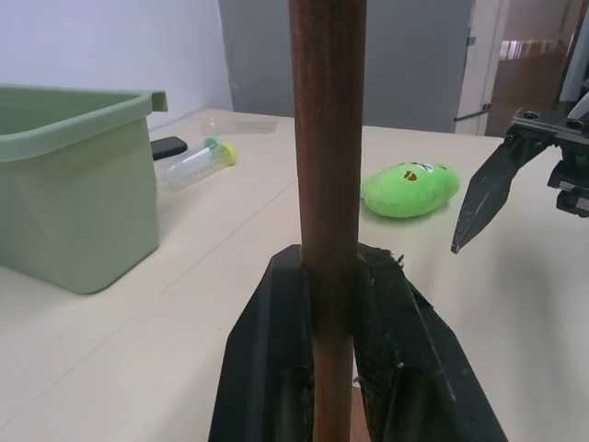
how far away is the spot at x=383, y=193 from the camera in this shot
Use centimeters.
35.3 centimeters

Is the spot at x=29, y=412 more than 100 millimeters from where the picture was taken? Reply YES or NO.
YES

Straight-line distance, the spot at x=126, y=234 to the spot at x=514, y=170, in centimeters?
28.8 centimeters

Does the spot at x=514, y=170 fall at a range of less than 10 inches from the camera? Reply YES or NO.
YES

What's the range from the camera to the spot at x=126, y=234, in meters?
0.309 meters

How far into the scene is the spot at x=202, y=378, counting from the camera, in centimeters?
22.9 centimeters

